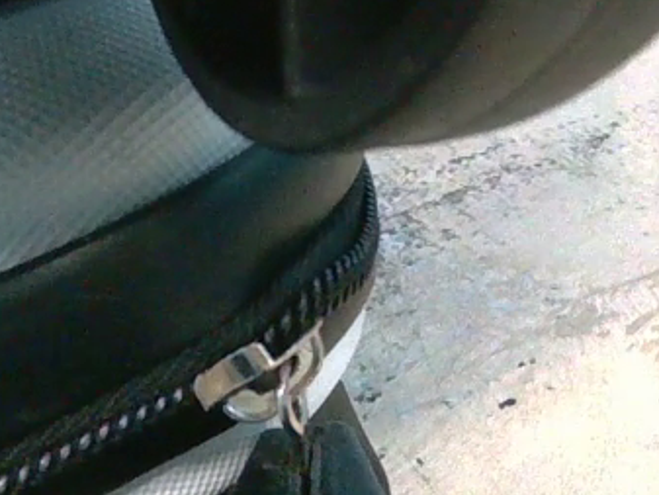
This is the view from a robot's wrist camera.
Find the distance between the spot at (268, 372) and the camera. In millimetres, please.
98 millimetres
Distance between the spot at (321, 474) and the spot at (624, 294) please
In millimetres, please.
215 millimetres
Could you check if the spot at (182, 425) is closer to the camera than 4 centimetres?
Nope
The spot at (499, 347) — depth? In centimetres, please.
25.4 centimetres
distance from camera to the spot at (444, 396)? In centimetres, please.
23.8 centimetres
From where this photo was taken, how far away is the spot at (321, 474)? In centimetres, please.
7.9 centimetres
